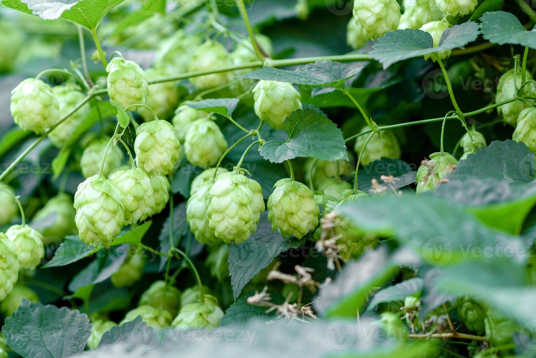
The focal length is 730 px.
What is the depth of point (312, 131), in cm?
40.9
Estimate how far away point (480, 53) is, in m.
0.504
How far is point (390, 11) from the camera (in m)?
0.436
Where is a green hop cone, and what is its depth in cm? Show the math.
Location: (234, 207)
Opposite edges: (231, 242), (237, 168)
Size in the image = √((237 − 231)² + (242 − 168)²) = 74 px
Actual size ≈ 4.0 cm
Distance = focal length × actual size ÷ size in the image = 730 × 4.0 ÷ 74 = 39.5 cm
